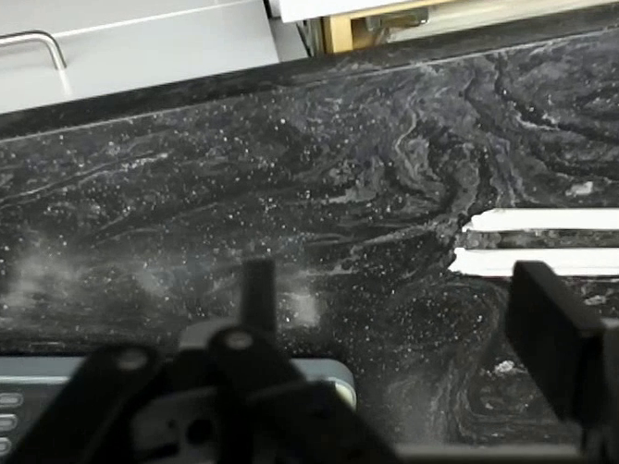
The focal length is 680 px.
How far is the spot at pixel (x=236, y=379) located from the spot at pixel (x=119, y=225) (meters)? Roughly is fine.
roughly 0.32 m
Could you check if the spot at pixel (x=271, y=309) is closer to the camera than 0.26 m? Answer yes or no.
Yes.
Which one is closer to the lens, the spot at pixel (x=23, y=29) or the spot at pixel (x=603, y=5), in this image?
The spot at pixel (x=603, y=5) is nearer the lens.
